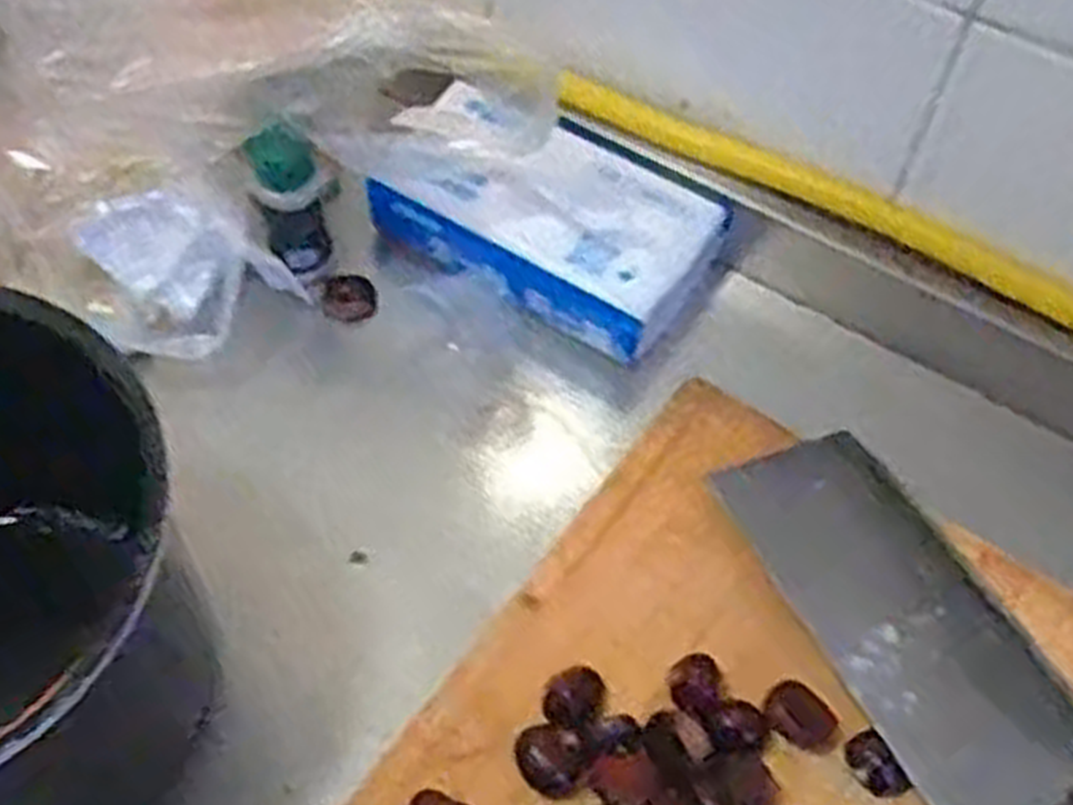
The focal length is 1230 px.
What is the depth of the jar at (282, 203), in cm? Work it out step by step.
Opposite edges: (268, 125), (317, 279)
True size ≈ 8.6 cm
Apparent size = sqrt((317 - 268)^2 + (279 - 125)^2) = 162 px
Depth = focal length * true size / apparent size = 1230 * 8.6 / 162 = 65.3 cm
